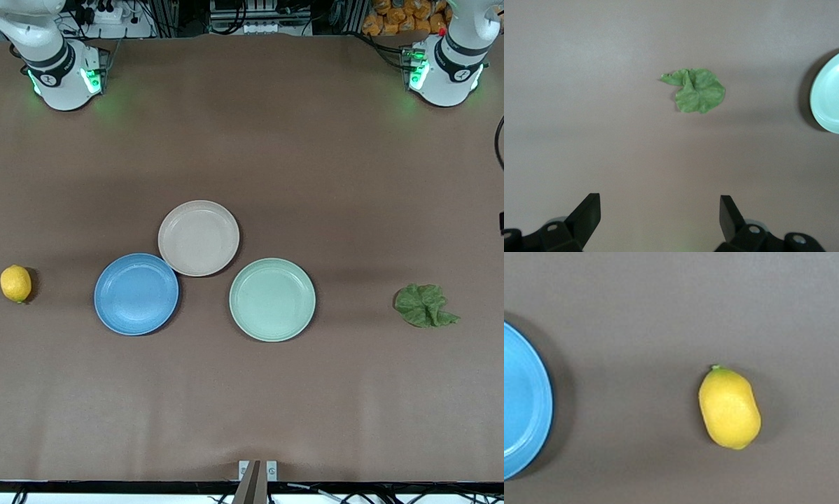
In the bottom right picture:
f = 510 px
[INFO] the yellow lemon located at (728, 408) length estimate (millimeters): 95
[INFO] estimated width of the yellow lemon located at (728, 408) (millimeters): 60
